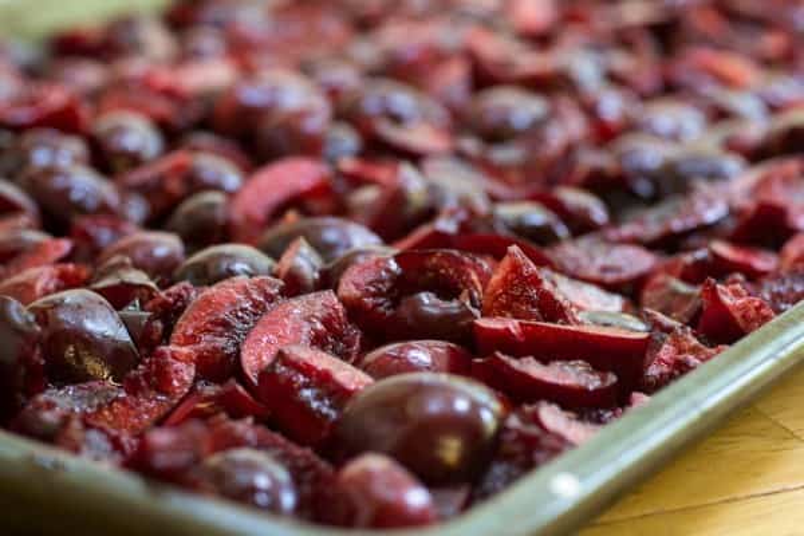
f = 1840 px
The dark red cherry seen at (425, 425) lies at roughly 9.0 inches from the camera.
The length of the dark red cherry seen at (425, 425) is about 0.8 inches.
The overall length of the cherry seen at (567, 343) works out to 1.0 inches.
